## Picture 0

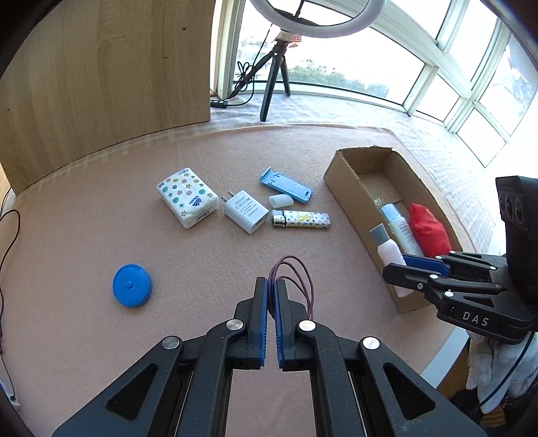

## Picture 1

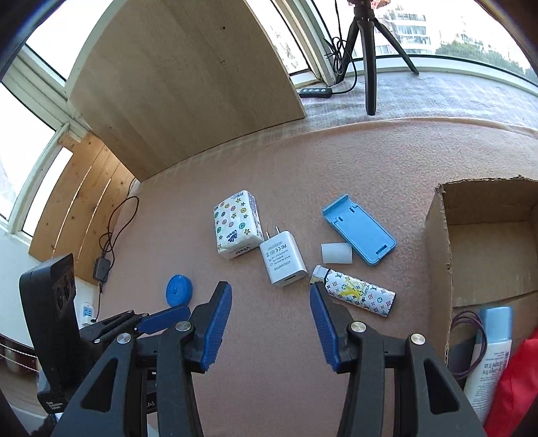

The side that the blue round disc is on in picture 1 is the left.
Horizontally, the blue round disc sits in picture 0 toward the left.
